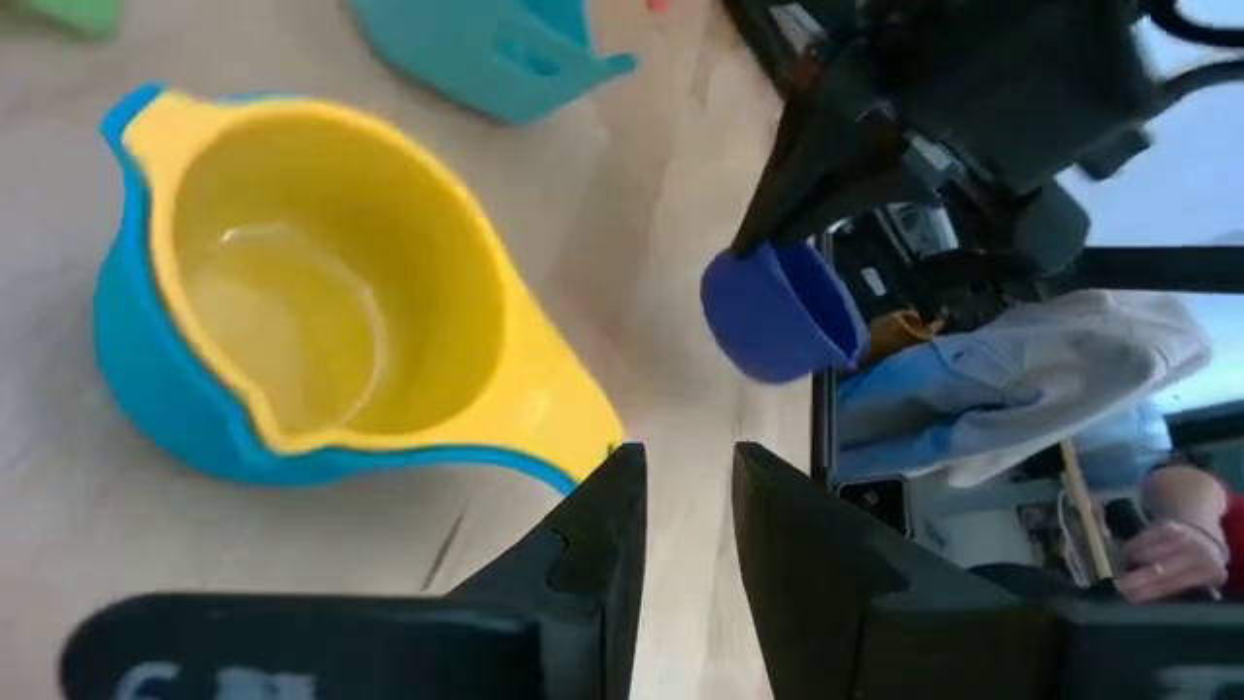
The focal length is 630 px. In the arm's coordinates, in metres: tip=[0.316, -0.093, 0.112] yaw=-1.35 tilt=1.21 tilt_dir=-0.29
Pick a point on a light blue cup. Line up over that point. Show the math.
Light blue cup: pixel (173, 397)
Going straight down, the gripper lands at: (329, 580)
Error right in the picture ~ -0.059 m
Error up in the picture ~ 0.016 m
Picture right, in the arm's axes = (cos(yaw), sin(yaw)) = (cos(-1.35), sin(-1.35)) = (0.219, -0.976)
Picture up, in the arm's axes = (-sin(yaw), cos(yaw)) = (0.976, 0.219)
Move = error right * picture right + error up * picture up = -0.059 * (0.219, -0.976) + 0.016 * (0.976, 0.219) = (0.003, 0.061) m
New position = tip + move = (0.316, -0.093) + (0.003, 0.061) = (0.319, -0.032) m
Distance to move = sqrt(0.003**2 + 0.061**2) = 0.061 m
Lined up already (within 0.02 m)? 0.061 >= 0.02, so no
